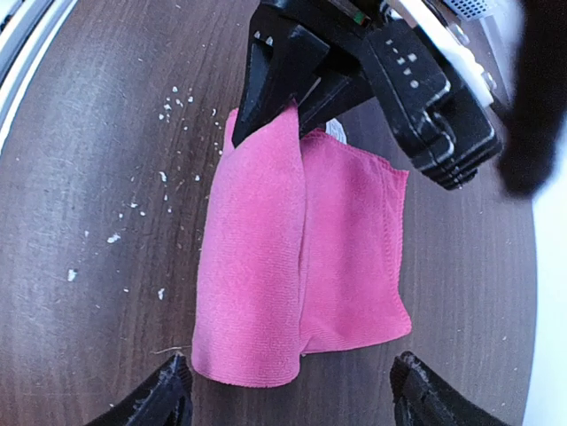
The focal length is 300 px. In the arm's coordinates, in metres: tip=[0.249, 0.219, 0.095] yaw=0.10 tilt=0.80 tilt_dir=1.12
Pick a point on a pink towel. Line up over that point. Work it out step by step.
Pink towel: at (257, 292)
Spot straight below the gripper: (260, 355)
Error right in the picture ≈ 0.000 m
Error up in the picture ≈ 0.027 m
Picture right, in the arm's axes = (cos(yaw), sin(yaw)) = (cos(0.10), sin(0.10)) = (0.995, 0.100)
Picture up, in the arm's axes = (-sin(yaw), cos(yaw)) = (-0.100, 0.995)
Move = error right · picture right + error up · picture up = 0.000 · (0.995, 0.100) + 0.027 · (-0.100, 0.995) = (-0.003, 0.027) m
New position = tip + move = (0.249, 0.219) + (-0.003, 0.027) = (0.246, 0.246) m
Length of the move = √((-0.003)² + 0.027²) = 0.027 m
Already lined up (within 0.02 m)? 0.027 ≥ 0.02, so no
